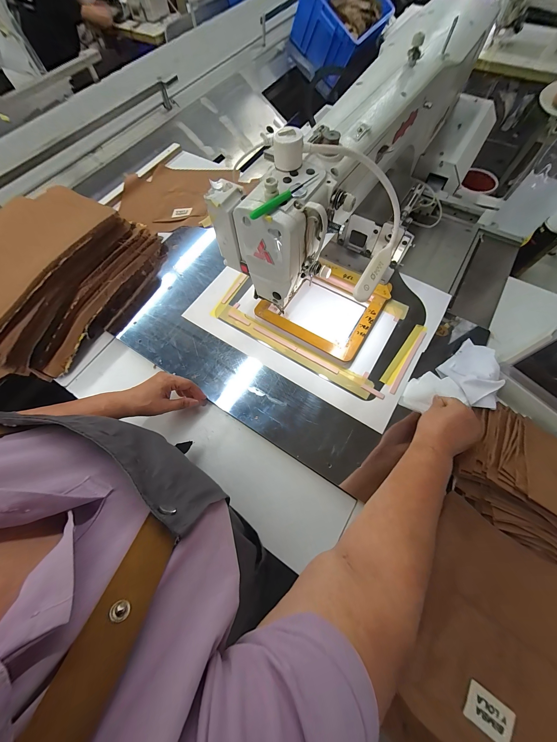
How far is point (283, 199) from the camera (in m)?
0.307
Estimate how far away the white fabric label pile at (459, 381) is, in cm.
45.6
